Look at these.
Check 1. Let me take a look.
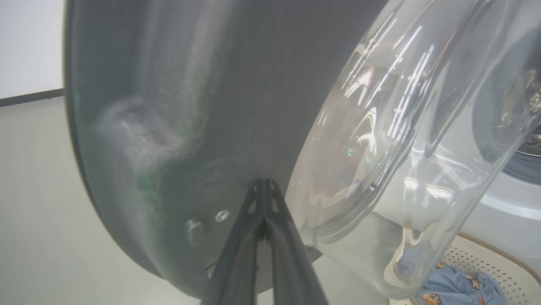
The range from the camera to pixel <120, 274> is 475mm.
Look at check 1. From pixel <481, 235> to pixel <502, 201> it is 117mm.
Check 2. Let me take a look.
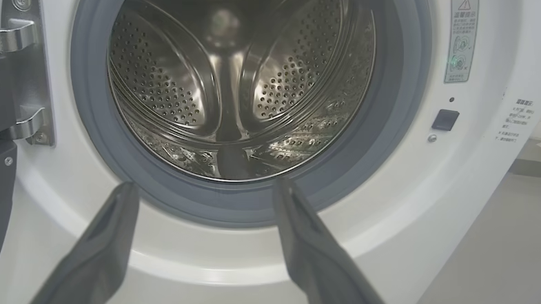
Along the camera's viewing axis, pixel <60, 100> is 285mm out.
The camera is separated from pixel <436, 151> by 402mm.
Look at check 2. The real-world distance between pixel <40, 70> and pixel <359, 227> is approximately 386mm.
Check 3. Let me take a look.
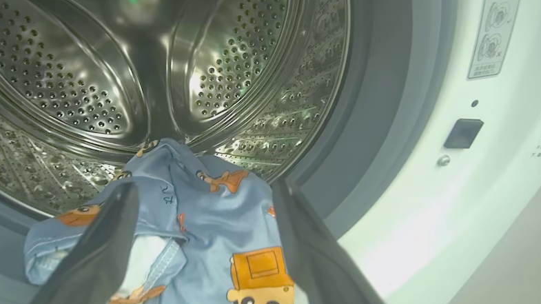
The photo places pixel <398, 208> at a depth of 278mm.
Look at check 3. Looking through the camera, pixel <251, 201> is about 247mm away.
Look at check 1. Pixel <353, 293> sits 523mm from the camera.
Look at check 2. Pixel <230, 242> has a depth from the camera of 414mm.
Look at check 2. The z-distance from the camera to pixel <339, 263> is 75mm.
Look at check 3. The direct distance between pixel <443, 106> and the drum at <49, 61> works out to 472mm.
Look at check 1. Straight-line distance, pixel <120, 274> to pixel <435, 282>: 737mm.
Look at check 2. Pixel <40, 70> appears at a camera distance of 264mm.
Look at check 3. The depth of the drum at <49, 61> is 432mm.
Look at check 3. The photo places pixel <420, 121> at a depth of 229mm.
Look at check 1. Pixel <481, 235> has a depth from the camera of 496mm.
